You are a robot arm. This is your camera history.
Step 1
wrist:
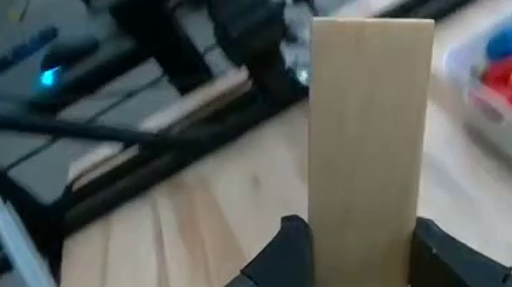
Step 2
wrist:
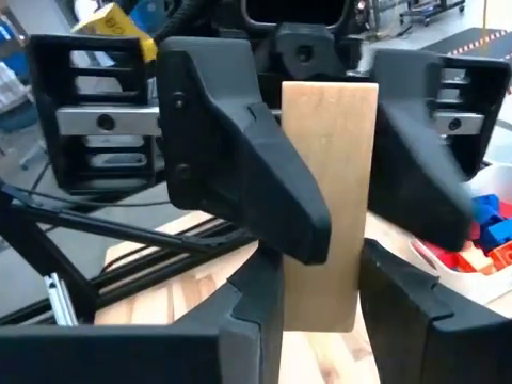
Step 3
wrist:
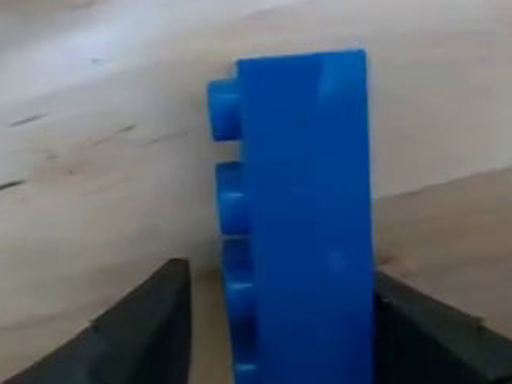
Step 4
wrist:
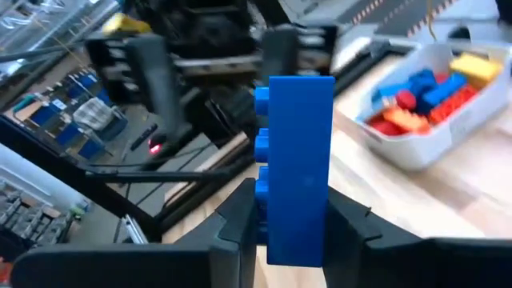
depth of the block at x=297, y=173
Maybe 8.4 cm.

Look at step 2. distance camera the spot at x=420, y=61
The spot at x=420, y=61 sits about 12.1 cm away.

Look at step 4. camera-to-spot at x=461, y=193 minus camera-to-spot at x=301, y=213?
The spot at x=461, y=193 sits 24.1 cm further back.

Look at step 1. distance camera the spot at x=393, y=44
9.4 cm from the camera.

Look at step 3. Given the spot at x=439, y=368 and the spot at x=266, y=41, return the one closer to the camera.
Going with the spot at x=439, y=368.

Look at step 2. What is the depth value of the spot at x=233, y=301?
Somewhere near 6.7 cm.

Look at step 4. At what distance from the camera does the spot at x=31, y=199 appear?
It's roughly 349.6 cm from the lens.

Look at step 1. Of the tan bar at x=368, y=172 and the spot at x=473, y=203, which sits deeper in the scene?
The spot at x=473, y=203 sits farther back.

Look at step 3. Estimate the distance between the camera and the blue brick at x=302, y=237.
Maybe 8.5 cm.

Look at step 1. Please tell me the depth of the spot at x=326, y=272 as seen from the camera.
10.5 cm or so.

